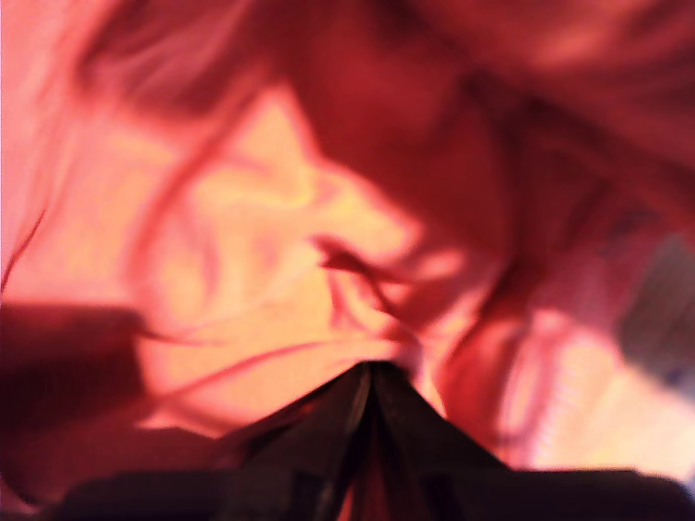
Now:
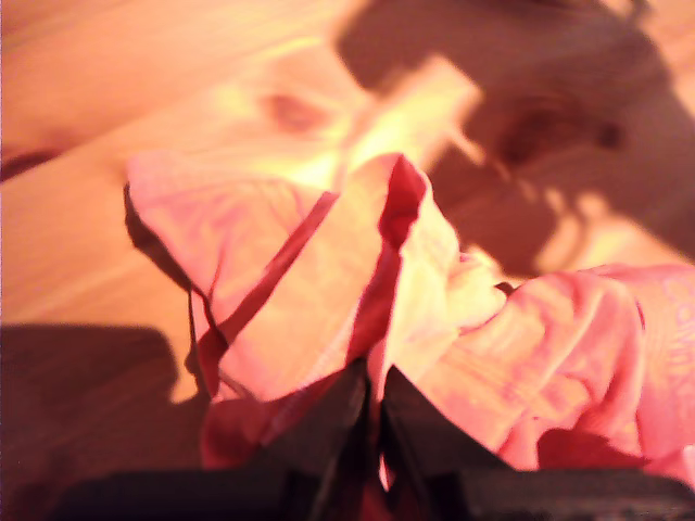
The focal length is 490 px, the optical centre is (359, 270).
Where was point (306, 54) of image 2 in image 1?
out of view
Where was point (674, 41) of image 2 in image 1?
out of view
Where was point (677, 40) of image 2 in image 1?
out of view
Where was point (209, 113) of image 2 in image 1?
out of view
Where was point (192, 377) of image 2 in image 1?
out of view
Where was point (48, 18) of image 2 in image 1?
out of view
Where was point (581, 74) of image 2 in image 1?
out of view
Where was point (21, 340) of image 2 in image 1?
out of view
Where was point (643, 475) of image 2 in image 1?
on the gripper
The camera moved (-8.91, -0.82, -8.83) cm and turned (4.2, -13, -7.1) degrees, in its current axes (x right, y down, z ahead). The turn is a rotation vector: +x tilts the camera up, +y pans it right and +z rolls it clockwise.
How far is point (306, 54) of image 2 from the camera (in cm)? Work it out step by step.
Match in image 1: out of view, so can't triangulate
Depth ≈ 22.0 cm
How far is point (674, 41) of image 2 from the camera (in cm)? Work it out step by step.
Match in image 1: out of view, so can't triangulate
Depth ≈ 25.2 cm
